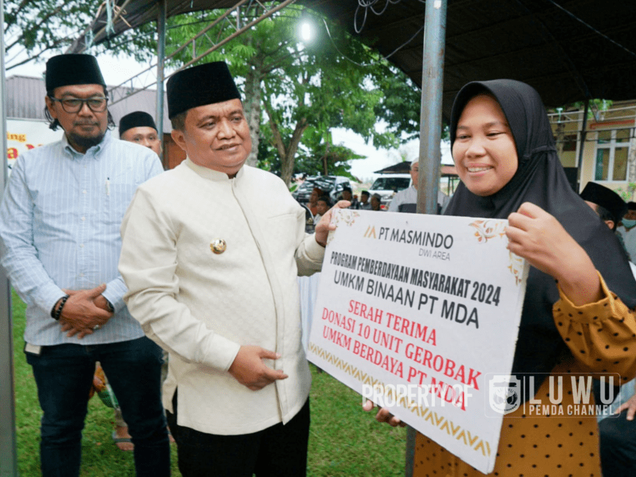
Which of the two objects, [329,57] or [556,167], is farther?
[329,57]

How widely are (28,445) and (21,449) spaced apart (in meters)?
0.07

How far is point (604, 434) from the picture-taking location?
2296 mm

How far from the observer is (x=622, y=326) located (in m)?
1.08

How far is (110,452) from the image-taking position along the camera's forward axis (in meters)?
3.30

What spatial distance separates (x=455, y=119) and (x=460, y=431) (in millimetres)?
896

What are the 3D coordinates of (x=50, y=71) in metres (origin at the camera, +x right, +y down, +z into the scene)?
(-1.21, -0.76, 2.18)

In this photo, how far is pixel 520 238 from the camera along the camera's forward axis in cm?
106

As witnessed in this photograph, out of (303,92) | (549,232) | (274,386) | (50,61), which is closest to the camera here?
(549,232)

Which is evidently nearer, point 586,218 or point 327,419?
point 586,218

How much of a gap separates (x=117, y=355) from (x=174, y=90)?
4.05 ft

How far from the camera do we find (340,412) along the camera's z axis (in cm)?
391

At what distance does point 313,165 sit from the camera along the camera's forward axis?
3226 centimetres

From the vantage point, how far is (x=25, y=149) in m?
11.3

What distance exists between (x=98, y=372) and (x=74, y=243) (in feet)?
5.47

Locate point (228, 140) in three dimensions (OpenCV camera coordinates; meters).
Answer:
(-0.31, -0.33, 1.63)

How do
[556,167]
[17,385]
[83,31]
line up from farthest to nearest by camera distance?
1. [83,31]
2. [17,385]
3. [556,167]

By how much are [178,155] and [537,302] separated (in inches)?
635

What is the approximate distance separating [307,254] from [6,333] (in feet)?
5.90

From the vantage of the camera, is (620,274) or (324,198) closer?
(620,274)

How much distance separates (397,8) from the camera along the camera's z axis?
23.5ft

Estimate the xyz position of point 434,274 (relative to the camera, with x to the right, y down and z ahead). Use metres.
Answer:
(0.33, 0.10, 1.33)

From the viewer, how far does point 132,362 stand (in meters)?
2.18
